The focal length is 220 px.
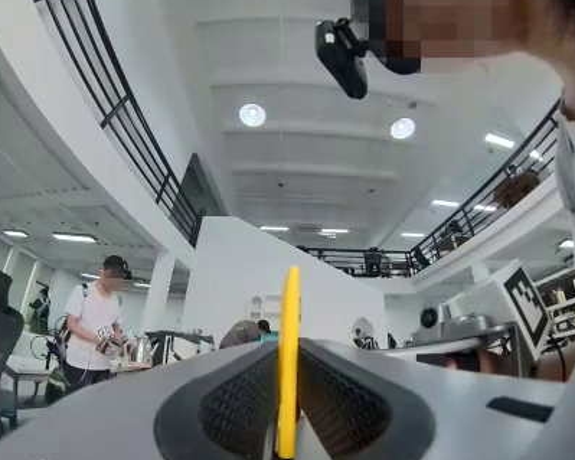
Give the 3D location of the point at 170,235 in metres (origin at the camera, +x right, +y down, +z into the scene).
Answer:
(-1.911, 0.083, 3.310)

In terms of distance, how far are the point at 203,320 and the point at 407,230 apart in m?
7.38

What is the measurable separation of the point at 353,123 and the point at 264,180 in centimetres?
305.1

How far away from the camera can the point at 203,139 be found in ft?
14.76

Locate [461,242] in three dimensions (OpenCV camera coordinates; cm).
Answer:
(414.8, 27.2, 435.8)

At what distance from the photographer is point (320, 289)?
12.963 ft

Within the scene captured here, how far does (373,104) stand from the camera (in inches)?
172.83

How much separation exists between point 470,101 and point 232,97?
5435 mm

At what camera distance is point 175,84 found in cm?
319.6

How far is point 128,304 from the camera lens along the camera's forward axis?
5.25 metres

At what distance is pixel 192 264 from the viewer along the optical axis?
4.10 metres

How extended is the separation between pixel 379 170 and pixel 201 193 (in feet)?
17.97

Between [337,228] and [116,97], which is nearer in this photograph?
[116,97]

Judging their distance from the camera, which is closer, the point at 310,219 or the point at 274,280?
the point at 274,280

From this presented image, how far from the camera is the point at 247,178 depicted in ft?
21.22

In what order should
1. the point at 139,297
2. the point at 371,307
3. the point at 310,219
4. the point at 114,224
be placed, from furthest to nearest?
the point at 310,219
the point at 139,297
the point at 371,307
the point at 114,224

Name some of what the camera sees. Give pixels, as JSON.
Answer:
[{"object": "knife", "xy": [287, 359]}]

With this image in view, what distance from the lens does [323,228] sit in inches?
332.59
